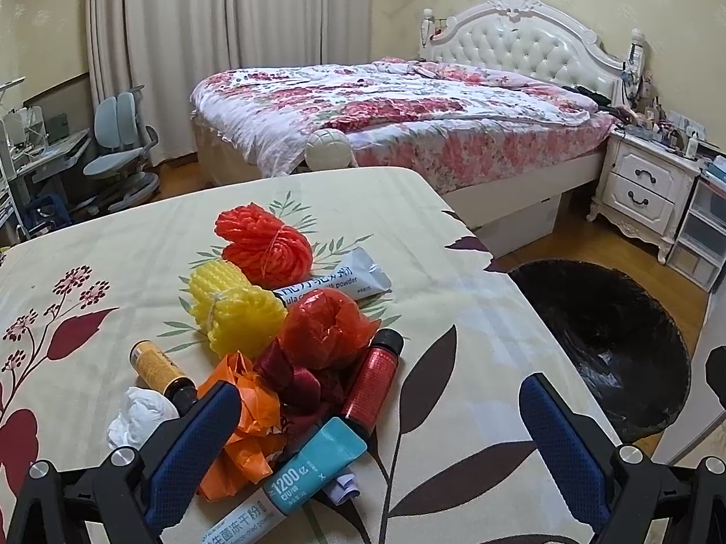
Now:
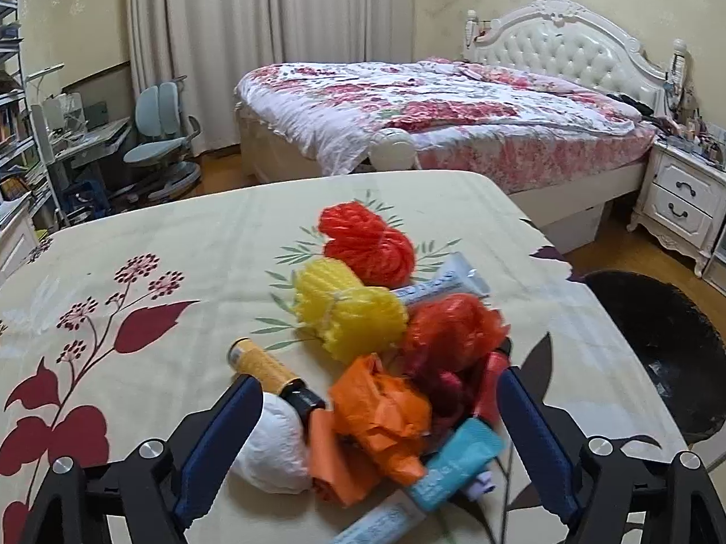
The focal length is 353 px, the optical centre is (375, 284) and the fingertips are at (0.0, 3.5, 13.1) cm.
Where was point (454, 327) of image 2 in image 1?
[307, 323]
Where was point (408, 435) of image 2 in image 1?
[253, 431]
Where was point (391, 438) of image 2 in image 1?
[237, 434]
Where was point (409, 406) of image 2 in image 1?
[256, 402]
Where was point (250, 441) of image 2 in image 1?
[130, 433]
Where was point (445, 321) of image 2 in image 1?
[298, 317]
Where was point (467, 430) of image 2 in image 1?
[329, 429]
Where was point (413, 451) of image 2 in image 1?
[262, 448]
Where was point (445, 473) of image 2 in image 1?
[302, 473]
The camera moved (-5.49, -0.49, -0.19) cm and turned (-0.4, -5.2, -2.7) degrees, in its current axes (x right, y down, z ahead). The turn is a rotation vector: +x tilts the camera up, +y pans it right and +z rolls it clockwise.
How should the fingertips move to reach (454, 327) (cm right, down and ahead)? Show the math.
Same point in image 1: (307, 323)
Lens distortion: small
With the camera's turn undone = (307, 323) rotated by (0.4, 5.2, 2.7) degrees = (338, 318)
Parallax in x = 338 - 454 = -116 px
Pixels from centre = 338 - 375 = -37 px
Depth = (focal length · move right - pixels from centre · move ahead) / parallax = (353 · (-5.49) - (-37) · (-0.19)) / (-116) = (-1937.97 - 7.03) / (-116) = -1945 / (-116) = 16.8 cm
Right of the camera = (x - centre x) · depth / focal length = (454 - 375) · 16.8 / 353 = 3.8 cm
Down from the camera = (y - centre y) · depth / focal length = (327 - 284) · 16.8 / 353 = 2.0 cm
Offset = (right, down, depth) - fingertips = (3.8, 2.0, 16.8) - (0.0, 3.5, 13.1) = (3.8, -1.5, 3.7) cm
Is that point where the fingertips would close? no
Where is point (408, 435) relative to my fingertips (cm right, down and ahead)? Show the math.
Same point in image 1: (253, 431)
Lens distortion: too large to triangulate
Estimated depth ≈ 13.6 cm
Right of the camera ≈ 1.4 cm
Down from the camera ≈ 6.3 cm
Offset = (right, down, depth) - fingertips = (1.4, 6.3, 13.6) - (0.0, 3.5, 13.1) = (1.4, 2.8, 0.5) cm
Is that point where the fingertips would close? no
